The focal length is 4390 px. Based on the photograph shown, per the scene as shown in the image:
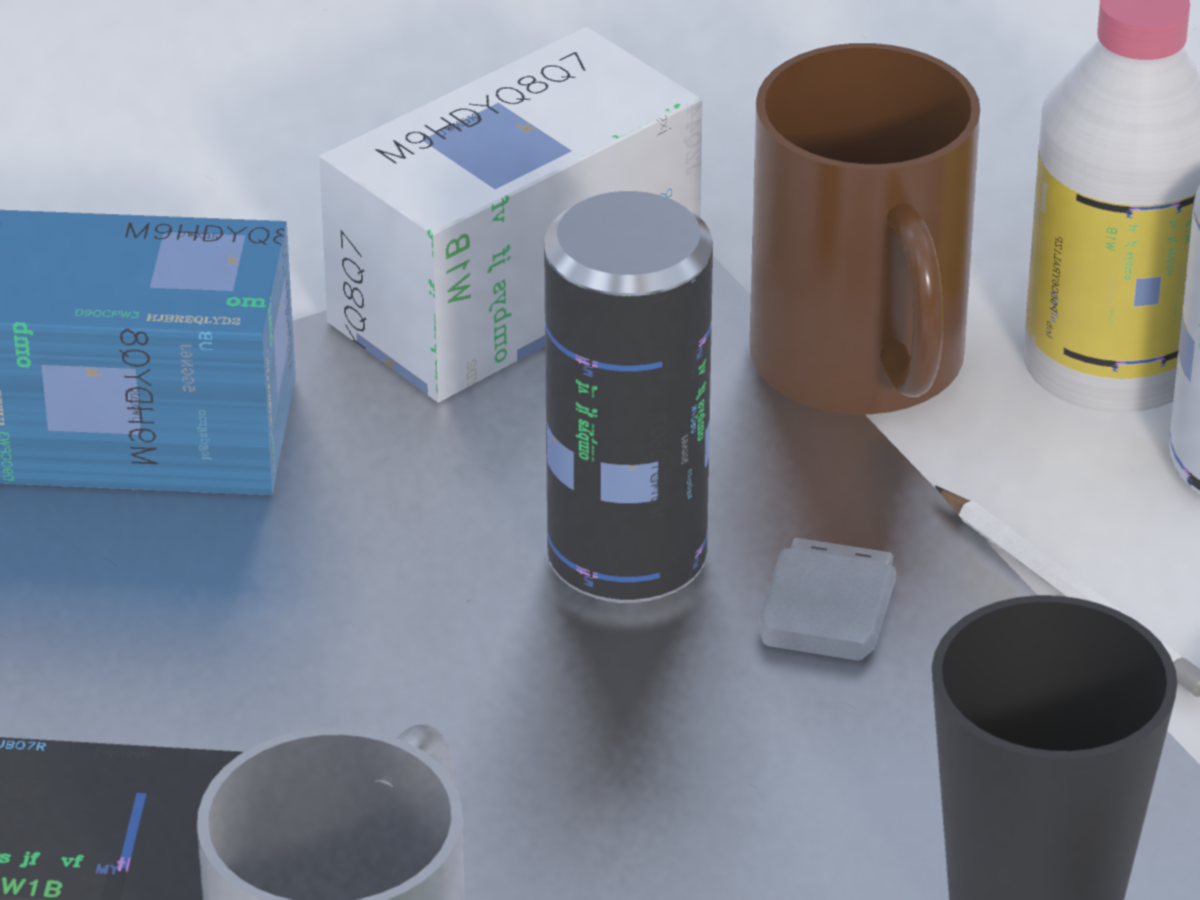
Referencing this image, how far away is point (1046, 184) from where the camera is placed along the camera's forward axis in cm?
148.9

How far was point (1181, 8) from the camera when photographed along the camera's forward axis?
57.21 inches

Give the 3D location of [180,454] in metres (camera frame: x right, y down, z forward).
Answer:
(-0.141, 0.002, 1.476)

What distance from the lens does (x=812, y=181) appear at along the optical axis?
1465mm

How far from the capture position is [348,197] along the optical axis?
1.511 meters

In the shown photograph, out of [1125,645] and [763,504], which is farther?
[763,504]

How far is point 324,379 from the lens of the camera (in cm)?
153.5

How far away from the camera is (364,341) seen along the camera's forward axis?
5.070 feet

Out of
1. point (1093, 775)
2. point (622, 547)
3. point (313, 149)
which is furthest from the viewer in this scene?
point (313, 149)

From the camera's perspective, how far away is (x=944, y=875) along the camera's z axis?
134.3 cm

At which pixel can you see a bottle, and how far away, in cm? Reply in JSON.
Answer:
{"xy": [1115, 213], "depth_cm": 147.3}

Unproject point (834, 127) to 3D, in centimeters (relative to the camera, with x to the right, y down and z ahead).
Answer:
(8.2, -11.2, 153.1)

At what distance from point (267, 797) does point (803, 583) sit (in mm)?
252

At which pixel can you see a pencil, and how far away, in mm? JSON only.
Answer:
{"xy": [1050, 571], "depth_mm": 1443}

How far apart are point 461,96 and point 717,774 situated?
0.292m

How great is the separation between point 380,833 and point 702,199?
1.393 feet

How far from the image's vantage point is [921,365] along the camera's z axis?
146.4cm

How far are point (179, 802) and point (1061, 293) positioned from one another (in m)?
0.373

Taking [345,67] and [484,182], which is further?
[345,67]
